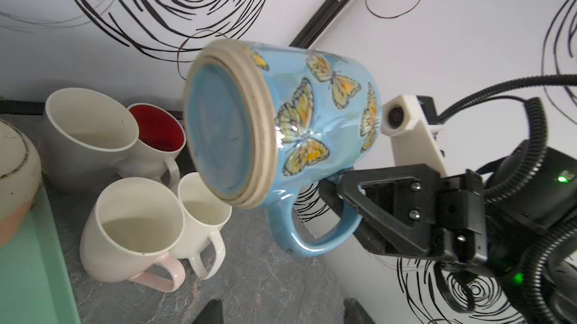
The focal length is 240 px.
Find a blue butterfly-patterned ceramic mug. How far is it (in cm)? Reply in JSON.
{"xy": [282, 108], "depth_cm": 10.0}
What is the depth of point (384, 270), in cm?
60.5
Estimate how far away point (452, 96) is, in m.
0.488
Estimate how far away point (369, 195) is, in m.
0.213
